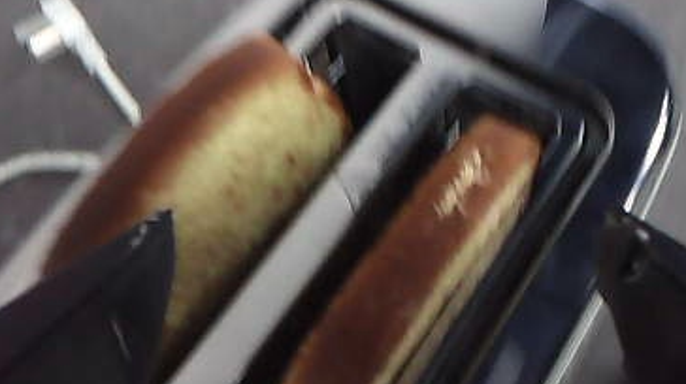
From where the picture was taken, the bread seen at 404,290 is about 22.8 centimetres away.
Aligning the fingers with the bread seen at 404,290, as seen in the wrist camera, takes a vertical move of 6.5 centimetres down.
